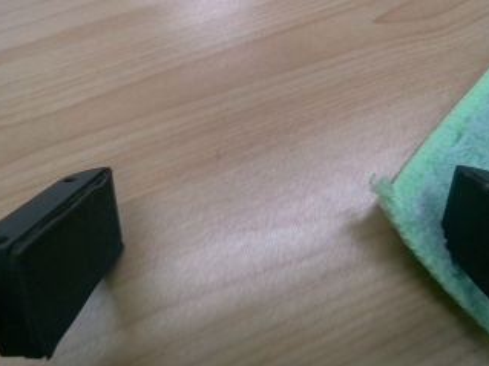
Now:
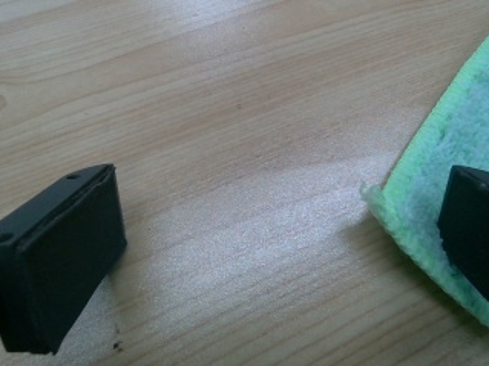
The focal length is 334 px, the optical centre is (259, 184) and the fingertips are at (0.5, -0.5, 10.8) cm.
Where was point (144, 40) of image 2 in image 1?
[121, 80]
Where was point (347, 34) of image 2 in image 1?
[337, 72]
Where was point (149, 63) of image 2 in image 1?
[124, 106]
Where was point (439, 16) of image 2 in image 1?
[436, 51]
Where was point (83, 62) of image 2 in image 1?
[54, 104]
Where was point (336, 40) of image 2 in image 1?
[325, 79]
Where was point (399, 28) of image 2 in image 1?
[393, 65]
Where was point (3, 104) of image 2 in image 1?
out of view
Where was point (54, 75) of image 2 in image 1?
[22, 120]
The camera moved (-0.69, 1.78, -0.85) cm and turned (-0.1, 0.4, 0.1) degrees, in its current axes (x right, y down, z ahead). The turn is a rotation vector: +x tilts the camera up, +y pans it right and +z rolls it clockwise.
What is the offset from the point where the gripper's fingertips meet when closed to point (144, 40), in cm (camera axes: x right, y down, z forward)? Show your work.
Same point in image 1: (121, 80)
Lens distortion: small
Without the rotation = (121, 80) rotated by (0.1, -0.4, -0.1) degrees = (118, 79)
Parallax in y = 79 - 40 = 39 px
Pixels from centre = 79 - 184 = -105 px
Depth = (focal length * move down - pixels from centre * move ahead) / parallax = (334 * 1.78 - (-105) * (-0.85)) / 39 = (594.52 - 89.25) / 39 = 505.27 / 39 = 13.0 cm
Right of the camera = (x - centre x) * depth / focal length = (144 - 259) * 13.0 / 334 = -4.5 cm
Down from the camera = (y - centre y) * depth / focal length = (40 - 184) * 13.0 / 334 = -5.6 cm
Offset = (right, down, depth) - fingertips = (-4.5, -5.6, 13.0) - (0.5, -0.5, 10.8) = (-5.0, -5.1, 2.2) cm
Between the fingers? no
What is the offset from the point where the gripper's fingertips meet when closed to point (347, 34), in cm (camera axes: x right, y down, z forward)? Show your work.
Same point in image 1: (337, 72)
Lens distortion: small
Without the rotation = (337, 72) rotated by (0.1, -0.4, -0.1) degrees = (334, 71)
Parallax in y = 71 - 34 = 37 px
Pixels from centre = 71 - 184 = -113 px
Depth = (focal length * move down - pixels from centre * move ahead) / parallax = (334 * 1.78 - (-113) * (-0.85)) / 37 = (594.52 - 96.05) / 37 = 498.47 / 37 = 13.5 cm
Right of the camera = (x - centre x) * depth / focal length = (347 - 259) * 13.5 / 334 = 3.6 cm
Down from the camera = (y - centre y) * depth / focal length = (34 - 184) * 13.5 / 334 = -6.1 cm
Offset = (right, down, depth) - fingertips = (3.6, -6.1, 13.5) - (0.5, -0.5, 10.8) = (3.1, -5.6, 2.7) cm
Between the fingers? no
